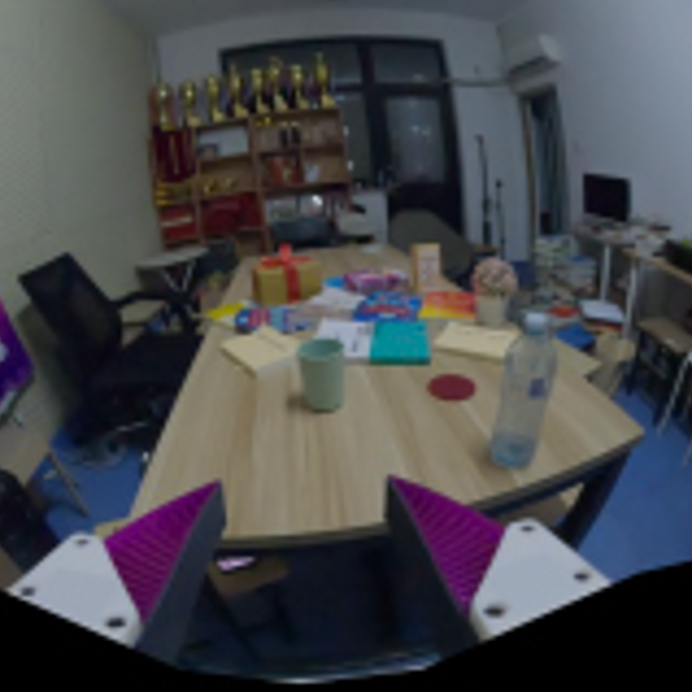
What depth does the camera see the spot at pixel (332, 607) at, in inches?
38.4
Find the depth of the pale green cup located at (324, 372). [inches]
24.4
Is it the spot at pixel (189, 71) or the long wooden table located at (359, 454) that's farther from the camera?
spot at pixel (189, 71)
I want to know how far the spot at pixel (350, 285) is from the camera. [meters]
1.204
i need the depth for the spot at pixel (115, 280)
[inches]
92.4
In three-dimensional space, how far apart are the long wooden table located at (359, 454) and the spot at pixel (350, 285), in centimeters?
74.9
